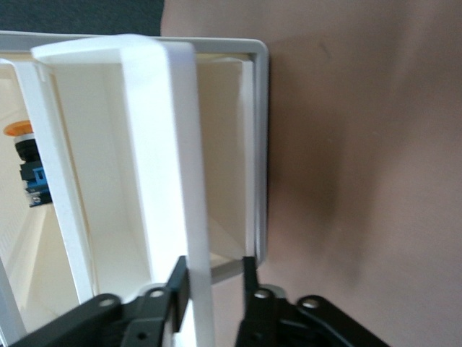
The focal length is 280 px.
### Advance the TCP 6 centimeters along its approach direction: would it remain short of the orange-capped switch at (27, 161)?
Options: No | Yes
Yes

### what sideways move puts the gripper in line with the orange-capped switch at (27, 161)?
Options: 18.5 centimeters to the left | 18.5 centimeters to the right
18.5 centimeters to the left

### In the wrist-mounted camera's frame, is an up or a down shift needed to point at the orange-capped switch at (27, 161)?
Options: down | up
up

